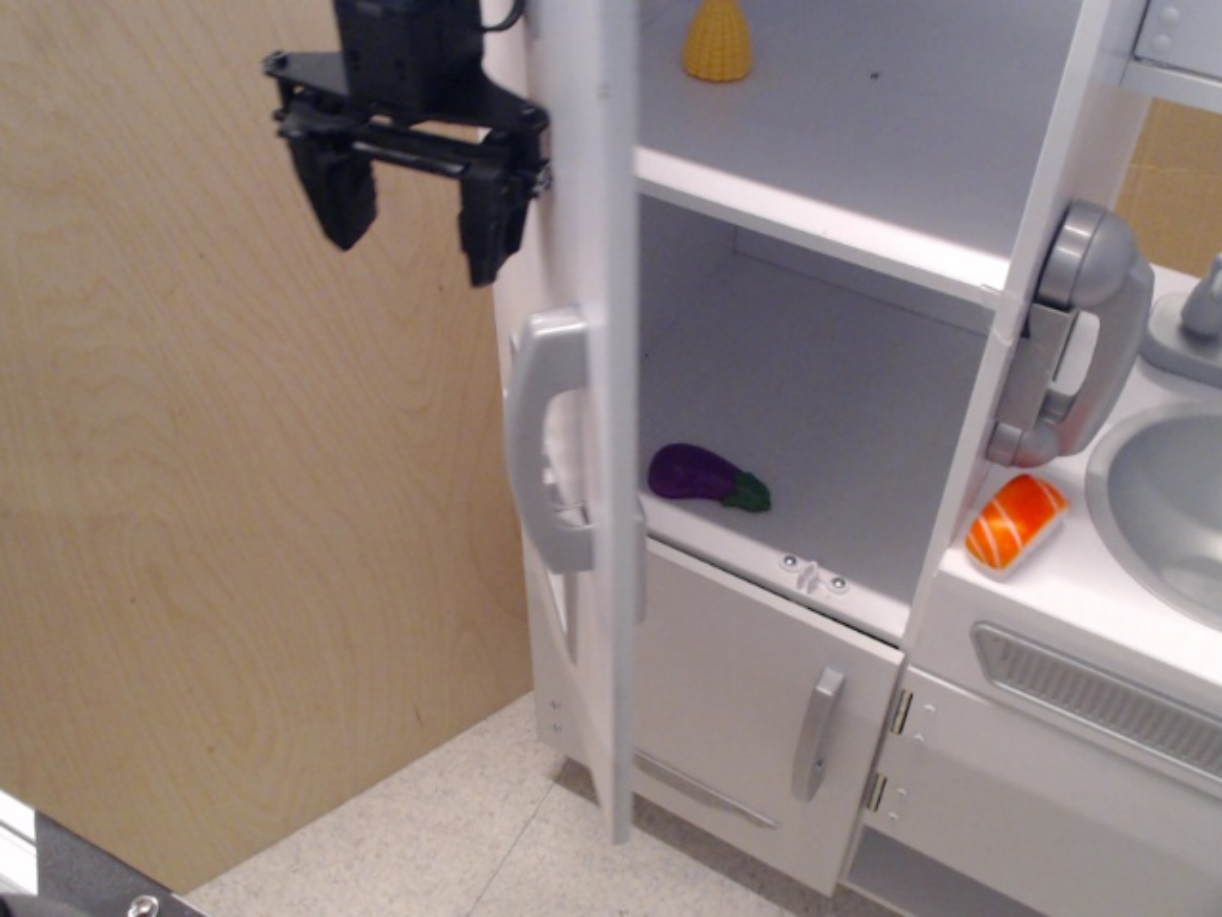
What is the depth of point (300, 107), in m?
0.40
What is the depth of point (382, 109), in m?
0.38
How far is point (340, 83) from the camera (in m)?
0.39
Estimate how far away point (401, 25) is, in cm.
35.2
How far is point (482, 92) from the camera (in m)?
0.38
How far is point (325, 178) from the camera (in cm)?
40.6
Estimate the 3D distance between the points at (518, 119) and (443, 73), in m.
0.03
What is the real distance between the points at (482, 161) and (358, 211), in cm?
7.3
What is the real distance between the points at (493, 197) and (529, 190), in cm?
1.3
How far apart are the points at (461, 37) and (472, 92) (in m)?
0.02
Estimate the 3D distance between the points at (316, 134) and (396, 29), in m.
0.06
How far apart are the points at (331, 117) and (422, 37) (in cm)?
6.2
